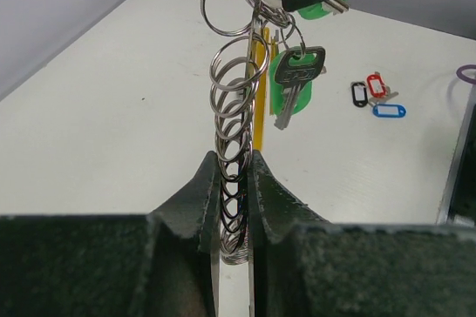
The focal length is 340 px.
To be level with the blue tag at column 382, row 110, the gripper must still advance 260 millimetres.
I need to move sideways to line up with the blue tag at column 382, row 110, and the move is 216 millimetres to the right.
